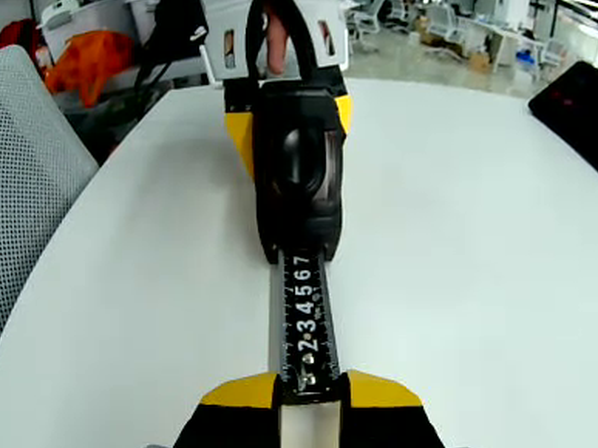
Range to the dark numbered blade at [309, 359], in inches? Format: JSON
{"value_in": 4.7}

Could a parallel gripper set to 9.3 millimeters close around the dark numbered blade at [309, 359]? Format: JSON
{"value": false}

